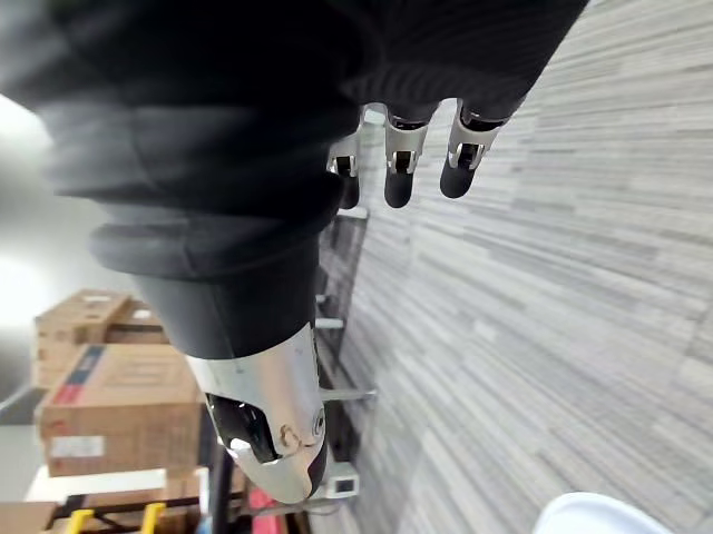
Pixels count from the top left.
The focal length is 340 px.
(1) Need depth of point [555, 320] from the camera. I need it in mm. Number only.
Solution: 751
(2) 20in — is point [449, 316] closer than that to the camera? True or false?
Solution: false
